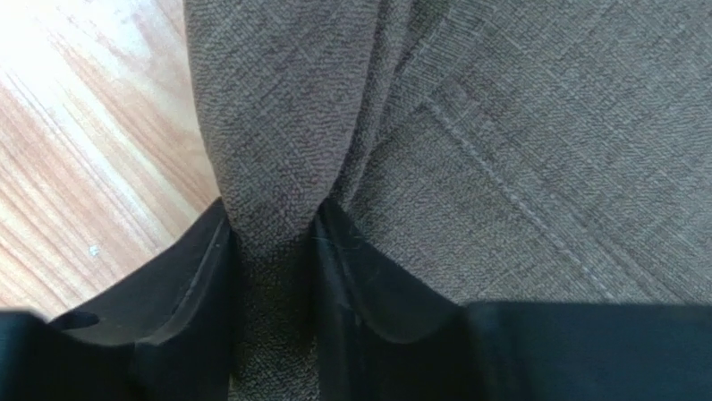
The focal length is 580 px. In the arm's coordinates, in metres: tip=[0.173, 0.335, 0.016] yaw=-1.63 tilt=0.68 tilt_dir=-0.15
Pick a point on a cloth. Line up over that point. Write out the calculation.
Cloth: pixel (522, 46)
Going straight down, the gripper lands at: (272, 213)
Offset right in the image ≈ 0.065 m
Offset up in the image ≈ 0.042 m
Image right, in the arm's axes = (cos(yaw), sin(yaw)) = (cos(-1.63), sin(-1.63)) = (-0.059, -0.998)
Image up, in the arm's axes = (-sin(yaw), cos(yaw)) = (0.998, -0.059)
Move = offset right · image right + offset up · image up = 0.065 · (-0.059, -0.998) + 0.042 · (0.998, -0.059) = (0.038, -0.067) m
Target = tip + move = (0.173, 0.335) + (0.038, -0.067) = (0.211, 0.268) m
Length of the move = √(0.038² + (-0.067)²) = 0.077 m
Lined up already (within 0.02 m)? 0.077 ≥ 0.02, so no
